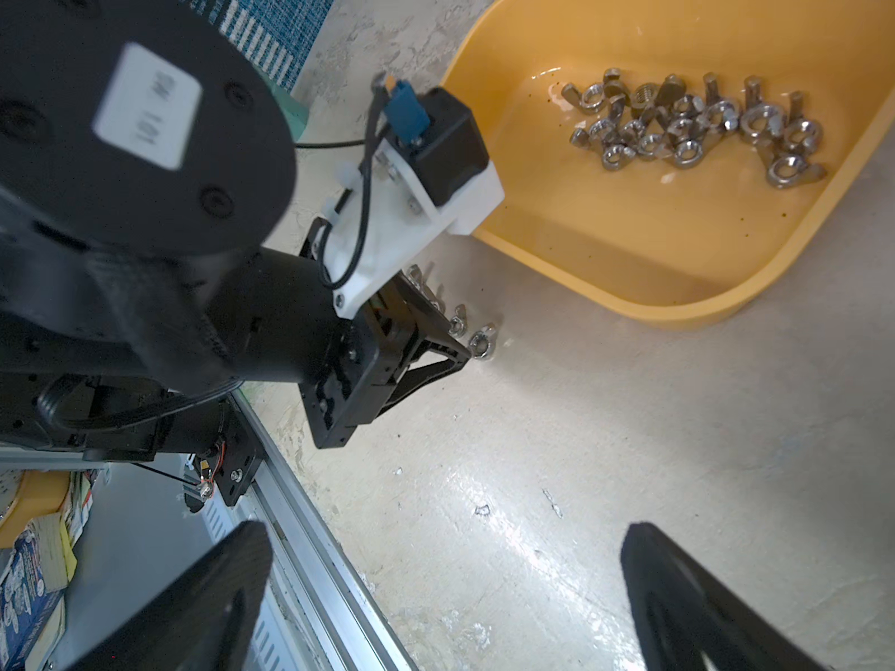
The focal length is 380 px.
the yellow box near (669, 313) from gripper fingertips:
5 inches
